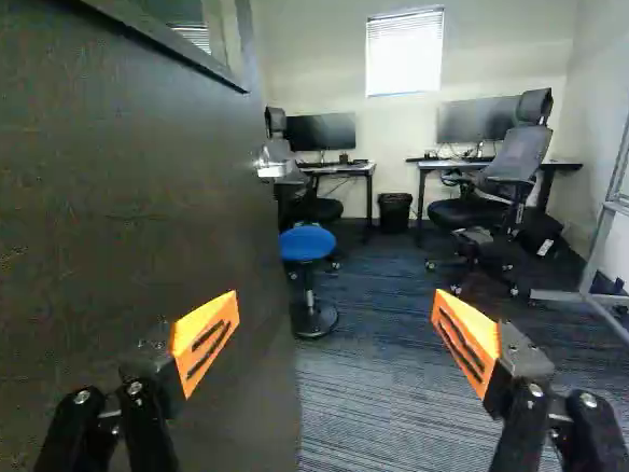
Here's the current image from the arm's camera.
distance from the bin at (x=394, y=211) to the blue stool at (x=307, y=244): 1.73 meters
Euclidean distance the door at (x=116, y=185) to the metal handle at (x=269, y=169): 0.41 meters
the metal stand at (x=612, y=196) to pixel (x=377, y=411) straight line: 1.58 meters
